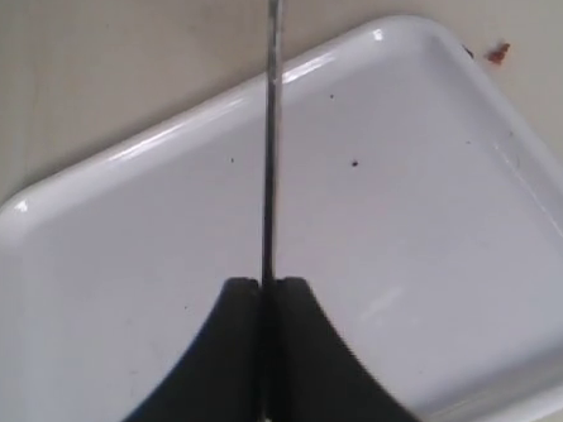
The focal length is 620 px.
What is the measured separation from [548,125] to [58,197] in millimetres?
238

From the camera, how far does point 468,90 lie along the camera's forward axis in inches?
11.04

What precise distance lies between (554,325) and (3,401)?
0.739 ft

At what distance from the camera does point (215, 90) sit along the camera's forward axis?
0.334 meters

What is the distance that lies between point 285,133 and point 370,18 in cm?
8.3

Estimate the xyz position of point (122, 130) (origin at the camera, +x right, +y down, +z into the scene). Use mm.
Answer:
(-88, -44, 340)

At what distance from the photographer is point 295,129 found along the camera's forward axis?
11.92 inches

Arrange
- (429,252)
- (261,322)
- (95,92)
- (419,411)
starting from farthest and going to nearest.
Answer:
(95,92) > (429,252) > (419,411) > (261,322)

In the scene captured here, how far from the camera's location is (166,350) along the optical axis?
0.878 feet

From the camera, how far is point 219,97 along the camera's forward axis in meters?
0.319

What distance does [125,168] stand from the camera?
1.051 feet

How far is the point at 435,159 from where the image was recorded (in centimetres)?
27.1

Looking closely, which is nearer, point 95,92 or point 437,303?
point 437,303

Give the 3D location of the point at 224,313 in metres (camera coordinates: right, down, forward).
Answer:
(-0.009, 0.016, 0.101)

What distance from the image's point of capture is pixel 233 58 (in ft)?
1.122

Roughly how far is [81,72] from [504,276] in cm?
27.1

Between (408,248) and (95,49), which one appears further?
(95,49)

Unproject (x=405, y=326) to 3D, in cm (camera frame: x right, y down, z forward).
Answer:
(4.6, 4.3, 24.2)

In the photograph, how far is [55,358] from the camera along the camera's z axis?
0.283 m

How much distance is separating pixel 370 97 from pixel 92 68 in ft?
0.589

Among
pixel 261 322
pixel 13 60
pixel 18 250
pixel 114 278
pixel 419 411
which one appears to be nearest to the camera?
pixel 261 322

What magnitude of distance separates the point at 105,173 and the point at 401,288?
16.3 centimetres

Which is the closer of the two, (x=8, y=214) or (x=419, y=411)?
(x=419, y=411)
